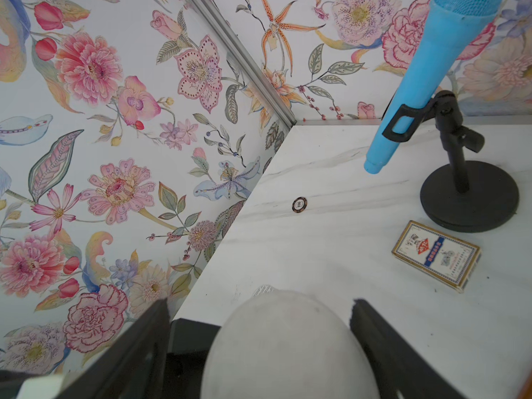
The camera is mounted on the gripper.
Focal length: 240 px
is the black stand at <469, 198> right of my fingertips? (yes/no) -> yes
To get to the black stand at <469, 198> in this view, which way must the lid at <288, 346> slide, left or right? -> right
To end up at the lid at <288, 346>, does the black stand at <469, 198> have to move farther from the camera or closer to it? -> closer
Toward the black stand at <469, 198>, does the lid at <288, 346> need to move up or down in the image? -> up
